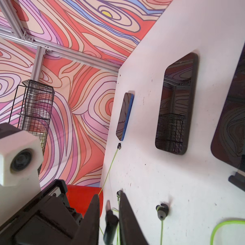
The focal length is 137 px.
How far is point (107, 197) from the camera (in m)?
0.495
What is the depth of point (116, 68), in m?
0.721
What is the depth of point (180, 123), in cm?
21.7
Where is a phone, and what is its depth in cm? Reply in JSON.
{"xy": [174, 103], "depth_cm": 23.5}
